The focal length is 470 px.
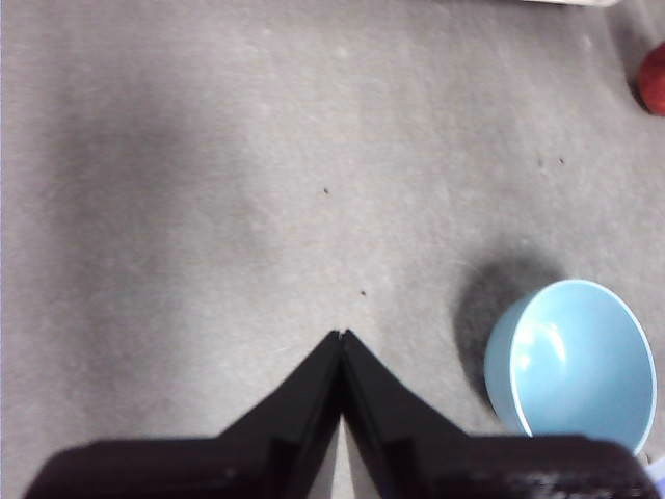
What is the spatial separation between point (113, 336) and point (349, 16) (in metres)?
0.274

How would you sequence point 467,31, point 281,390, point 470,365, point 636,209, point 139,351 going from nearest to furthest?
point 281,390, point 139,351, point 470,365, point 467,31, point 636,209

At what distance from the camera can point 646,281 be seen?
409 millimetres

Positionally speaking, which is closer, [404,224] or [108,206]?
[108,206]

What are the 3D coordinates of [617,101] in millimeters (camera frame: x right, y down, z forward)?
(258, -139, 441)

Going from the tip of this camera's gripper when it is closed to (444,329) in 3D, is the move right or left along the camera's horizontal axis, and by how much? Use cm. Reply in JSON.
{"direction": "right", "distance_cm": 7.3}

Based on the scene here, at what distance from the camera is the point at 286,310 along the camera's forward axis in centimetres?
29.3

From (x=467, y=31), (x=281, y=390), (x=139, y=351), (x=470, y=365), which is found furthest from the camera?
(x=467, y=31)

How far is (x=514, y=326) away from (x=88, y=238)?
0.251 metres

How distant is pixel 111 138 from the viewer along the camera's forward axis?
277 millimetres

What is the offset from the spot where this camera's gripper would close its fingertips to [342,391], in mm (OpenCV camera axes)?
(1, 7, -20)

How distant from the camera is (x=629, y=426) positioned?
31.3 centimetres

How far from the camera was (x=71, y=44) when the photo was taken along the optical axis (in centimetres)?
28.0

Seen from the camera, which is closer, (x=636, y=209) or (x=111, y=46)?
(x=111, y=46)

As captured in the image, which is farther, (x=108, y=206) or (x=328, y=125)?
(x=328, y=125)

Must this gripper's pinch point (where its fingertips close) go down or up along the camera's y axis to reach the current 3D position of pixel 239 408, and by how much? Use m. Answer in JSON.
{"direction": "down", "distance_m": 0.064}

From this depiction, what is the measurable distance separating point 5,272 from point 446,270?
0.267 metres

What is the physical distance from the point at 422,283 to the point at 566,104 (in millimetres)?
224

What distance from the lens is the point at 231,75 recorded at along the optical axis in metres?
0.312

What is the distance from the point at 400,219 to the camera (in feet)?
1.098

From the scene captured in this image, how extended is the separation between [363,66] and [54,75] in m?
0.200

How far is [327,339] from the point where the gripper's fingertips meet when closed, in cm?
1.0

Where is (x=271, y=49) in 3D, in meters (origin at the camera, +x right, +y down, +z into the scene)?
(-0.047, -0.138, 0.326)

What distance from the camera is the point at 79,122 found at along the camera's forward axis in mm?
273

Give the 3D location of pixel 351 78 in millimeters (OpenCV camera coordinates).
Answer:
(8, -125, 344)

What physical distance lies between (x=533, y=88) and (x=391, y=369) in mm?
271

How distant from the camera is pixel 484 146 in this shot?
37.4cm
